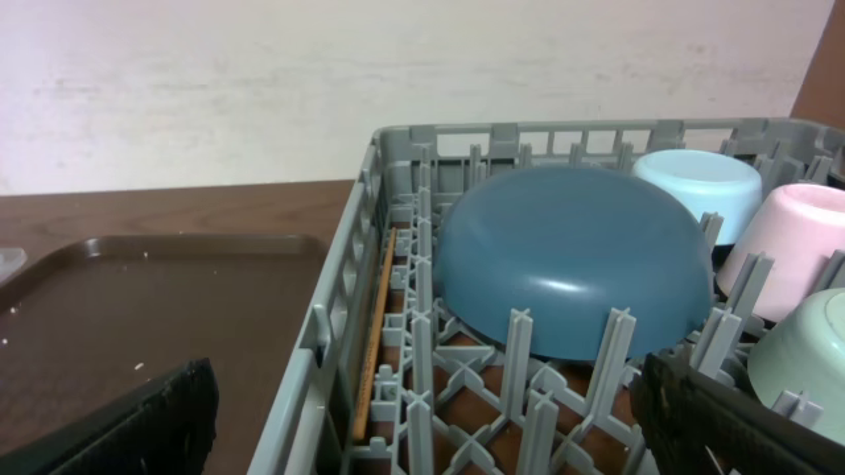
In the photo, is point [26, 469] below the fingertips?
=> Yes.
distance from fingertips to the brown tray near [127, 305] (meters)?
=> 0.391 metres.
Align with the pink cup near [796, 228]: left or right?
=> Right.
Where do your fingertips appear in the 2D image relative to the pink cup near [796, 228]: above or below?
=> Below.
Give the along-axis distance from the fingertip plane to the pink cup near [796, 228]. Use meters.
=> 0.189 metres.
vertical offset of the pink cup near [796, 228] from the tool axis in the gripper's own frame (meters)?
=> Down by 0.042 metres.
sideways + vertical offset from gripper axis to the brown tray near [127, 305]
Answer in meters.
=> Left by 0.264 metres / down by 0.145 metres.
